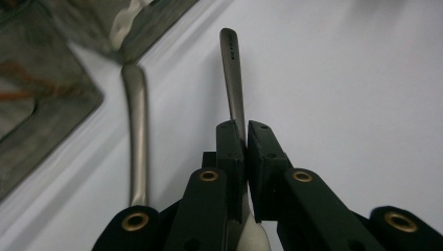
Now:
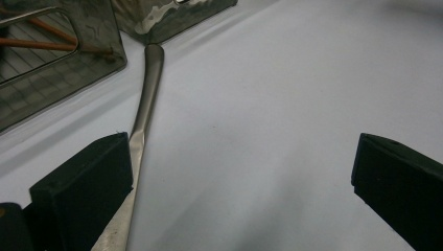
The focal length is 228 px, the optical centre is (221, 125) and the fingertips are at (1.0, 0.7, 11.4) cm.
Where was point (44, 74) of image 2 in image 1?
[11, 140]
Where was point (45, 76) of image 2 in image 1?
[12, 140]
